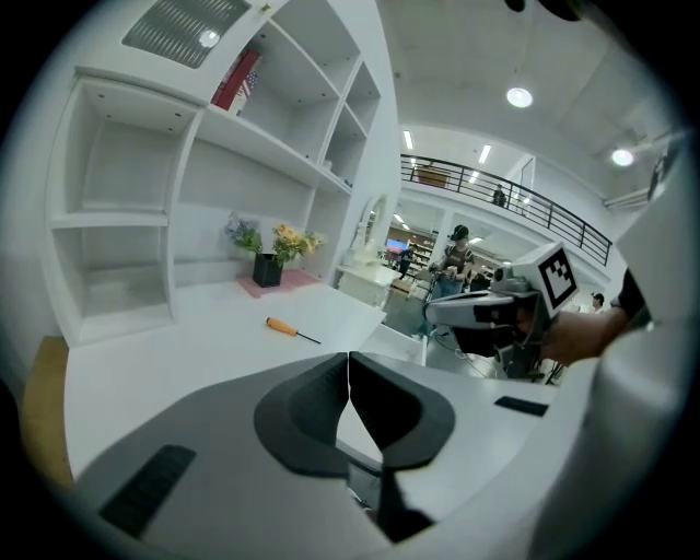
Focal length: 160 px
The camera's distance to the point at column 348, row 271 comes out to 1.46 meters.
The camera's distance to the point at column 293, row 172 comes out to 0.63 meters.
The camera's distance to the point at column 421, row 261 comes out to 4.67 meters.
The camera's distance to the point at column 327, row 199 comes out to 0.87 meters.
The camera's distance to the point at column 494, row 261 comes out to 4.17 meters.
The camera's distance to the point at column 213, row 237 comes out to 0.52 meters.
The distance between the lens and the point at column 416, row 229 is 4.64 meters.
Going straight from the point at column 293, row 172 to the point at column 327, row 199 covers 0.27 meters.
